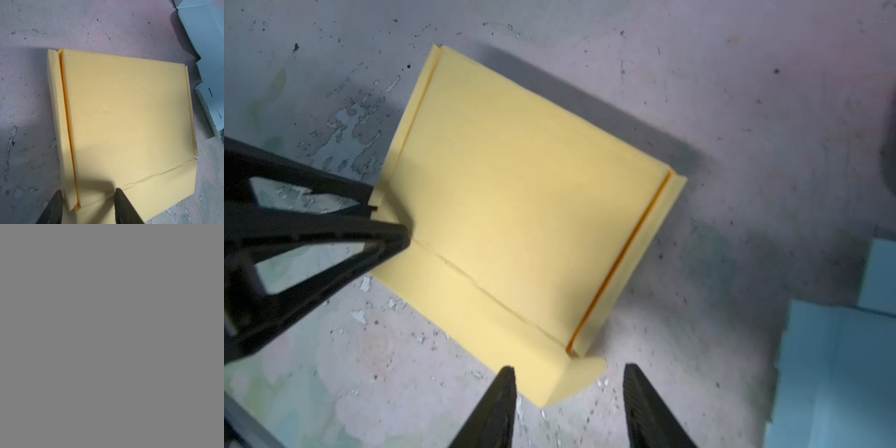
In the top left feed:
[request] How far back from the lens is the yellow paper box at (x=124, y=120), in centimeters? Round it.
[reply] The yellow paper box at (x=124, y=120) sits about 11 centimeters away.
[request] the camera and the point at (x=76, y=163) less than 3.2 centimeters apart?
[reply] nope
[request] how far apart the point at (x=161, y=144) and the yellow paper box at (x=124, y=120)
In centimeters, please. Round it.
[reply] About 5 centimeters apart.
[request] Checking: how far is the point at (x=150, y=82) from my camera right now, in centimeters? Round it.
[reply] Around 14 centimeters.
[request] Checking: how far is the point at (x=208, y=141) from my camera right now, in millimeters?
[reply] Roughly 269 millimeters from the viewpoint.
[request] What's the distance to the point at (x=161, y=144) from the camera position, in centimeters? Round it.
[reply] Estimated at 13 centimeters.
